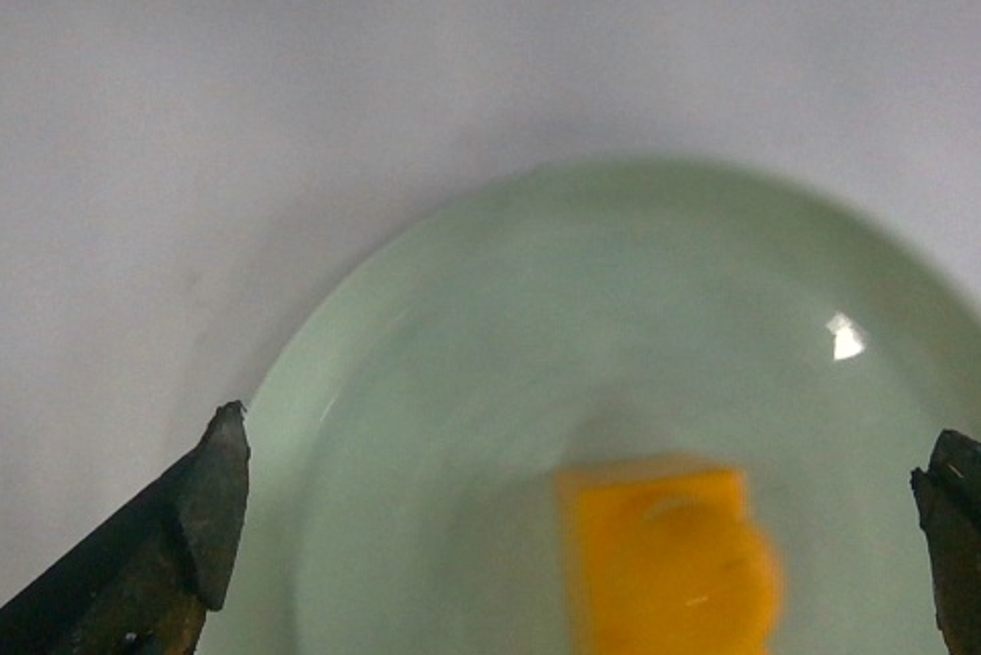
Input: Is the orange-yellow block located at (672, 572) positioned to the left or right of the gripper in this frame?
Output: right
Input: Robot, how far forward along the gripper's axis is the orange-yellow block located at (672, 572) from your fingertips? Give it in centimeters.
Output: 2.0
Input: How far vertically does the orange-yellow block located at (672, 572) sit from the gripper's forward line, in the gripper's own frame? Give it in centimeters.
Output: down by 4.2
